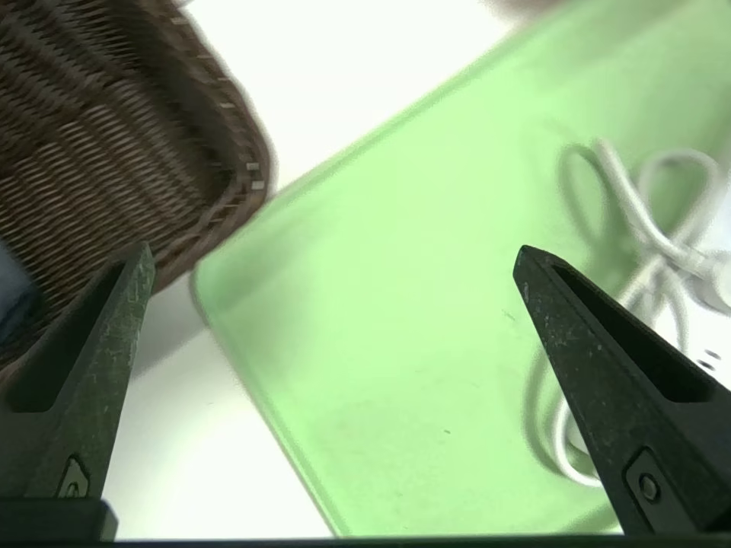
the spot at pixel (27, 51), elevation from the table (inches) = 2.9
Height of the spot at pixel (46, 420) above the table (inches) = 10.0
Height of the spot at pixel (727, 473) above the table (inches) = 9.6
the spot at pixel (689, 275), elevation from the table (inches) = 1.5
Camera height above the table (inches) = 12.5
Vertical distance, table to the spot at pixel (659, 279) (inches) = 1.3
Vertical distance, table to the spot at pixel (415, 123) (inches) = 0.0
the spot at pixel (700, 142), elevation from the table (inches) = 0.0
